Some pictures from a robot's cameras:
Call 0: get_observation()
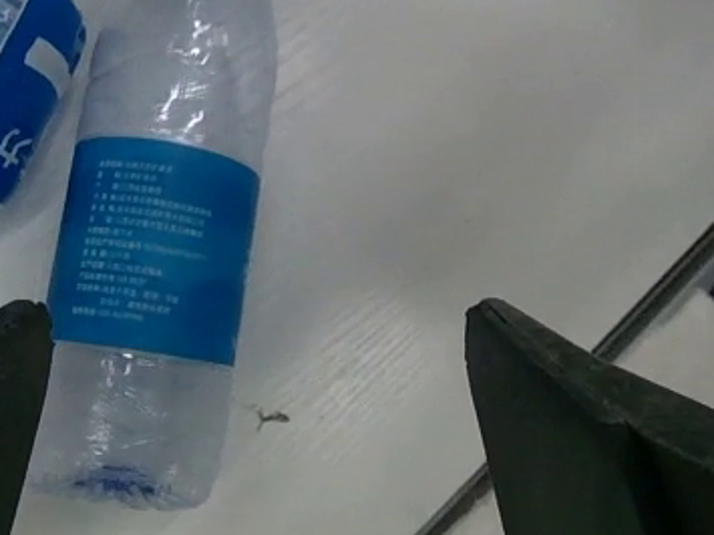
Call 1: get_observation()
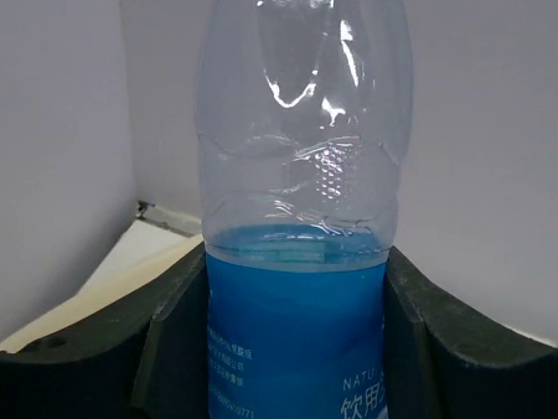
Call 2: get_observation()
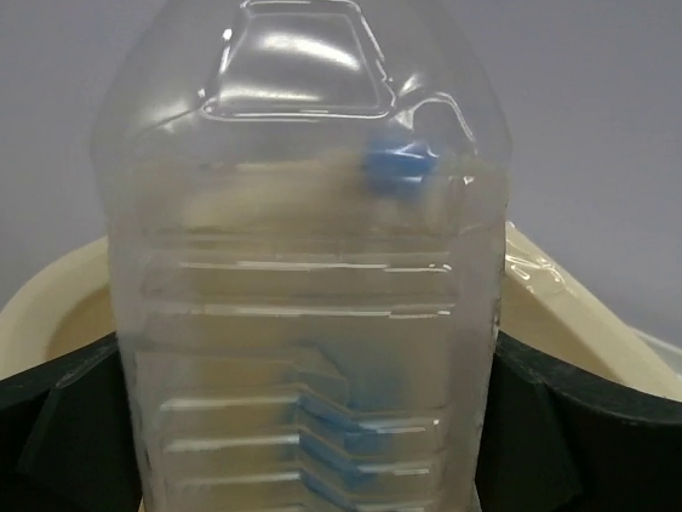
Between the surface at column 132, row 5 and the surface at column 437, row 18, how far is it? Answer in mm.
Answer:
236 mm.
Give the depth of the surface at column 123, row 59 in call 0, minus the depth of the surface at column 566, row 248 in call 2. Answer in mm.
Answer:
-253 mm.
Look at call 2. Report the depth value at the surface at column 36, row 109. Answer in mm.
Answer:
290 mm.
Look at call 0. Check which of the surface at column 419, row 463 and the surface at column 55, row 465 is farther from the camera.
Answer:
The surface at column 419, row 463.
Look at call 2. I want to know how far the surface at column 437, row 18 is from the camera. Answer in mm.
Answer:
396 mm.
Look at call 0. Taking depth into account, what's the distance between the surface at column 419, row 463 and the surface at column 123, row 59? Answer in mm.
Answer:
186 mm.
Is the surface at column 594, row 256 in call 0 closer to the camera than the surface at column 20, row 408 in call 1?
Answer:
No.
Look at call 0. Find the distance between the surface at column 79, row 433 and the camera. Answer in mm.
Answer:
228 mm.
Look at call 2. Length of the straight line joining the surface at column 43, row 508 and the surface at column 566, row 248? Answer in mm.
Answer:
516 mm.
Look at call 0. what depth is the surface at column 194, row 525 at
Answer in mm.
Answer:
278 mm.
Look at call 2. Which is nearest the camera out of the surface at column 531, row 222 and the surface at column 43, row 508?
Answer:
The surface at column 43, row 508.
